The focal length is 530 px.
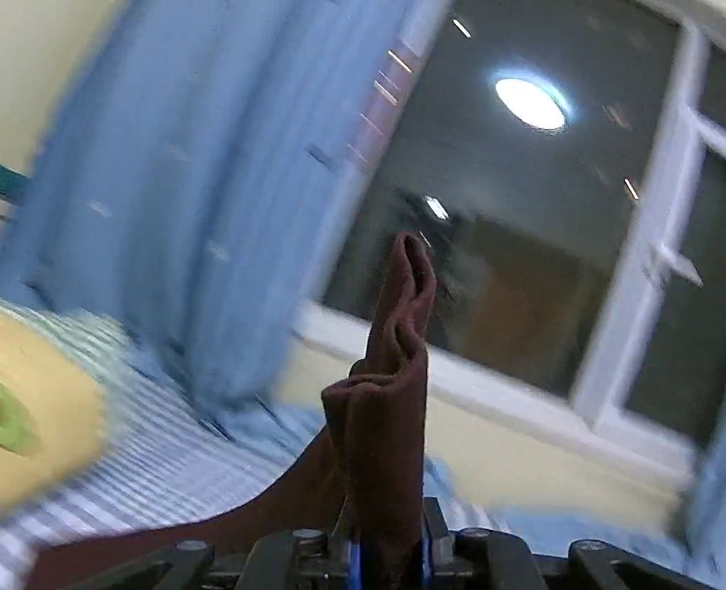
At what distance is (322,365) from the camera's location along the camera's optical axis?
1.302 m

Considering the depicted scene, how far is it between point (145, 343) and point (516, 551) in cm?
135.8

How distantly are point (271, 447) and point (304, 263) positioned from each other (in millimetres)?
437

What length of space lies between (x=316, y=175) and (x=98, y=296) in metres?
0.677

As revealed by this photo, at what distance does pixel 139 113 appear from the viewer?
4.403ft

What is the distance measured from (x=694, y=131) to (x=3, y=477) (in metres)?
1.775

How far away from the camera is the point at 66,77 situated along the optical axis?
1.322m

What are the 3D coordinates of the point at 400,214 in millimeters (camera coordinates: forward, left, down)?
(1469, -102, -227)

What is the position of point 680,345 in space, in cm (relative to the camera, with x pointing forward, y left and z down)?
(127.0, -87.0, 11.1)

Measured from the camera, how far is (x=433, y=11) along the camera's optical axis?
1500 mm

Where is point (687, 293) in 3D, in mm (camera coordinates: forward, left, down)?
(1284, -897, -37)

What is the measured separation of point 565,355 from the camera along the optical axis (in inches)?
53.96

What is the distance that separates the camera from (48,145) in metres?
1.334

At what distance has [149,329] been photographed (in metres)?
1.300

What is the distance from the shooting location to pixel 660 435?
4.004 feet

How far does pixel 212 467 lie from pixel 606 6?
5.749 feet

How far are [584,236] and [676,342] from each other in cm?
39.2

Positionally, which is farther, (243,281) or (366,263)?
(366,263)

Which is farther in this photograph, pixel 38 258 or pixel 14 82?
pixel 38 258

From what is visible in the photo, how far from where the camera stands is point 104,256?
1339 millimetres
